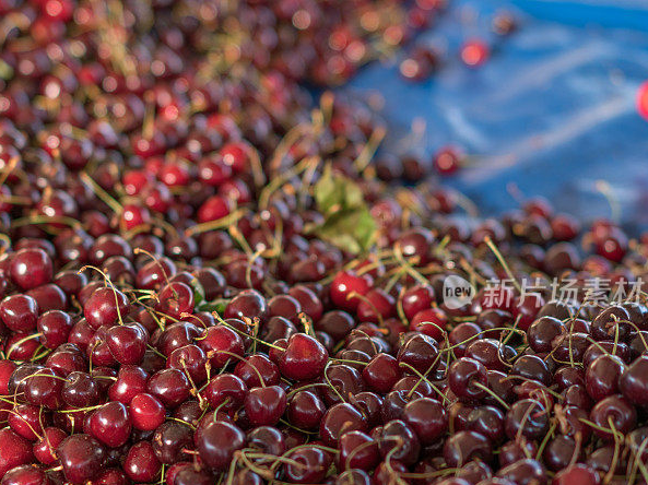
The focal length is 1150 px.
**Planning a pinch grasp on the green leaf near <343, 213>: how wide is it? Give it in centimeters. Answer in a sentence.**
The true width of the green leaf near <343, 213> is 3.8cm.

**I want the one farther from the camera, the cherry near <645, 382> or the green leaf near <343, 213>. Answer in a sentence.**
Out of the cherry near <645, 382> and the green leaf near <343, 213>, the one further from the camera is the green leaf.

